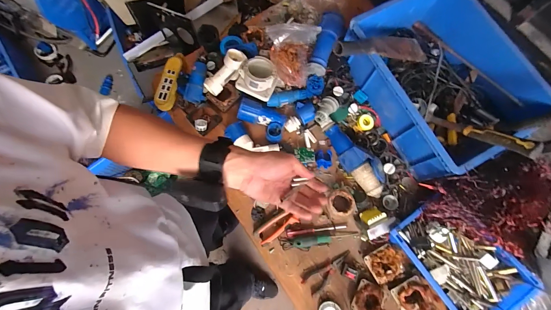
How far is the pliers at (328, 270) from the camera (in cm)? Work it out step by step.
Edge pixels: (311, 288), (348, 256)
Physical span parallel to the image plane: about 13.6 cm
Span in the image = sqrt((348 - 311)^2 + (288 - 256)^2) = 49 px
Focal length: about 270 px
Depth = focal length * physical span / span in the image = 270 * 13.6 / 49 = 74.9 cm
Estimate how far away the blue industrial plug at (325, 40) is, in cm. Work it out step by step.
Edge pixels: (335, 13), (317, 76)
Physical span parallel to the image plane: about 19.6 cm
Span in the image = sqrt((335 - 317)^2 + (76 - 13)^2) = 66 px
Depth = focal length * physical span / span in the image = 270 * 19.6 / 66 = 80.2 cm
